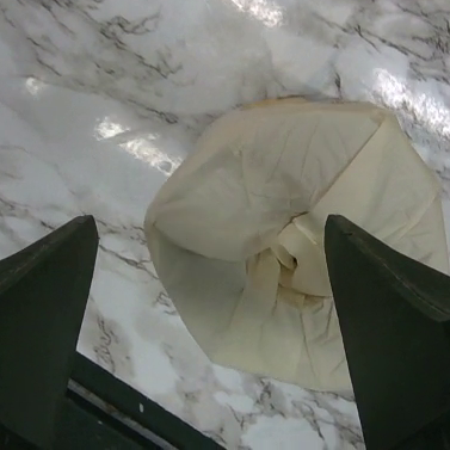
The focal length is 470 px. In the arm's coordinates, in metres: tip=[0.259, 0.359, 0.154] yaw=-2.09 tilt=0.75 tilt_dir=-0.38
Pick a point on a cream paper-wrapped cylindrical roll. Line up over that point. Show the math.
Cream paper-wrapped cylindrical roll: at (236, 220)
Going straight down, the gripper lands at: (217, 214)
Error right in the picture ≈ 0.007 m
Error up in the picture ≈ -0.002 m
Picture right, in the arm's axes = (cos(yaw), sin(yaw)) = (cos(-2.09), sin(-2.09)) = (-0.496, -0.868)
Picture up, in the arm's axes = (-sin(yaw), cos(yaw)) = (0.868, -0.496)
Move = error right × picture right + error up × picture up = 0.007 × (-0.496, -0.868) + (-0.002) × (0.868, -0.496) = (-0.005, -0.005) m
Goal = tip + move = (0.259, 0.359) + (-0.005, -0.005) = (0.254, 0.354) m
Length of the move = √((-0.005)² + (-0.005)²) = 0.007 m
Lined up to begin with (within 0.02 m)? 0.007 < 0.02, so yes
